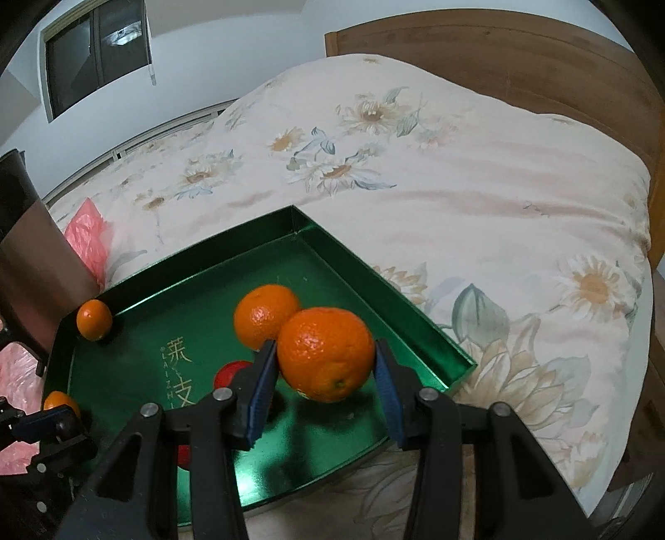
Of the orange located at (324,345) and the flowered quilt located at (506,220), the one farther from the camera is the flowered quilt.
The orange located at (324,345) is approximately 4.1 cm in width.
The direct distance between the orange located at (324,345) and the green tray located at (167,347) works out to 14.5 cm.
